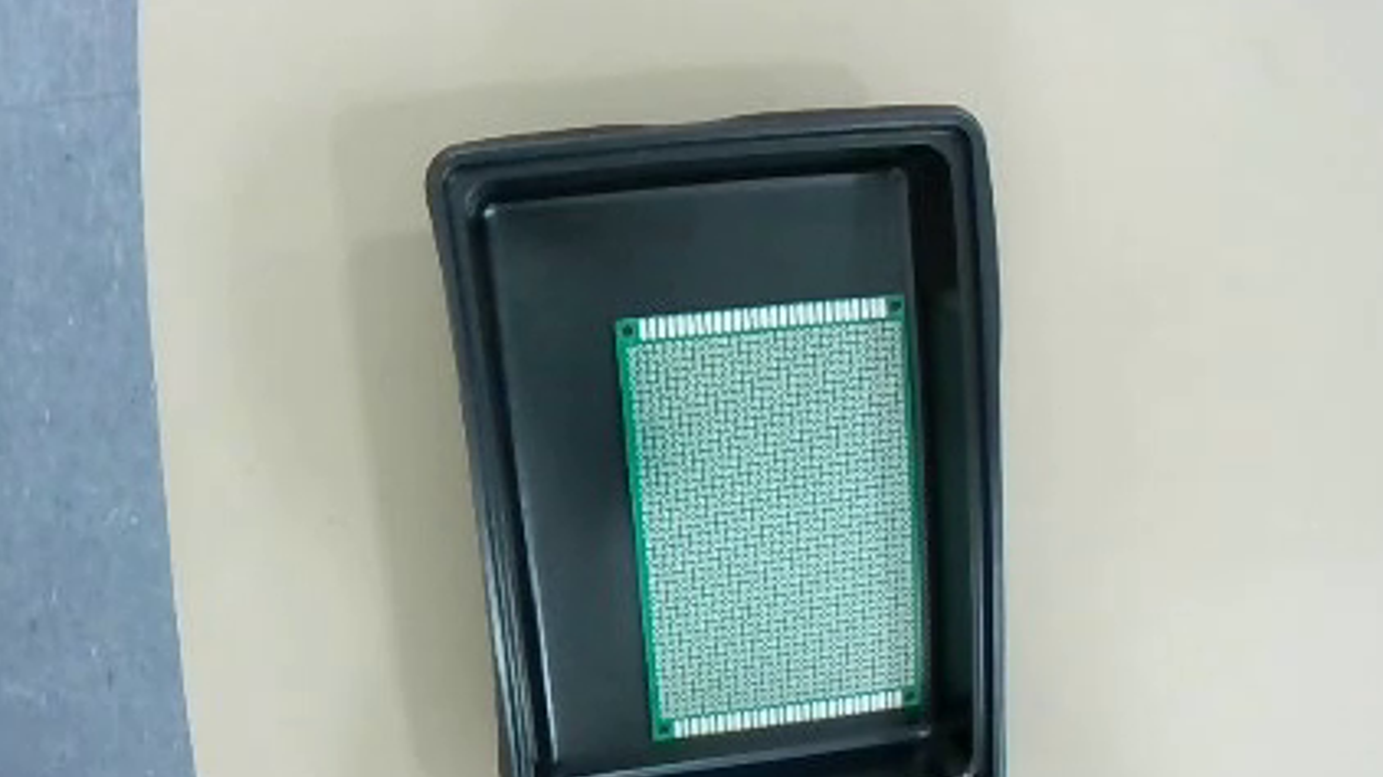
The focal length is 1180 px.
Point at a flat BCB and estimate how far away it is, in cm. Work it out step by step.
Location: (771, 522)
Edge pixels: (759, 305), (796, 723)
Apparent size = √((796 − 759)² + (723 − 305)²) = 420 px
True size ≈ 12.0 cm
Depth = focal length × true size / apparent size = 1180 × 12.0 / 420 = 33.7 cm
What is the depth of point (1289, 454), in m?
0.323
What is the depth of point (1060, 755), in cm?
34.4
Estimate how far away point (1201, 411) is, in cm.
31.9
